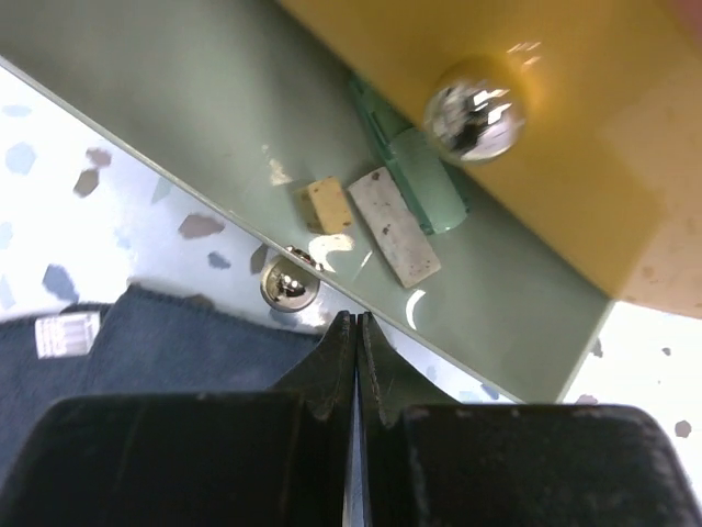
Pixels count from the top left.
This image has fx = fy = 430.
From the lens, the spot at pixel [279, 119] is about 0.19 metres away.
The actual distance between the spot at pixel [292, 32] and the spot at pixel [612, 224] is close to 0.14 metres.
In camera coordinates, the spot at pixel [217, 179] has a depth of 0.18 metres.
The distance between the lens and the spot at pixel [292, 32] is 0.18 metres.
